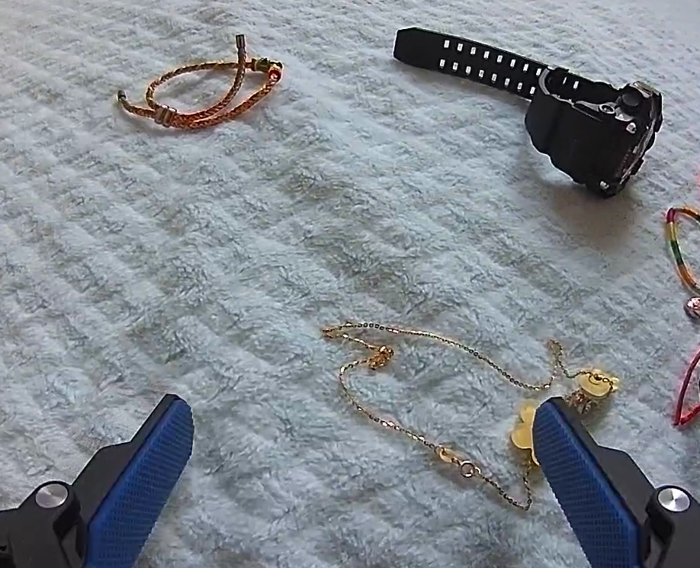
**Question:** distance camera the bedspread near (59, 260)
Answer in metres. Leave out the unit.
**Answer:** 0.142

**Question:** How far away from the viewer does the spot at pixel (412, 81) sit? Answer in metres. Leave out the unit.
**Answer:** 0.206

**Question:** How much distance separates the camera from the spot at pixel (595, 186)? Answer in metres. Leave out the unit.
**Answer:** 0.175

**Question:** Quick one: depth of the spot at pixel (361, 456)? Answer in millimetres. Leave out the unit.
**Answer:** 119

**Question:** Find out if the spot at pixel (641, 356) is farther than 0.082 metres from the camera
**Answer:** yes

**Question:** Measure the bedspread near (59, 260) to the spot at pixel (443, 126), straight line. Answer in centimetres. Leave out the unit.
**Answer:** 16.2

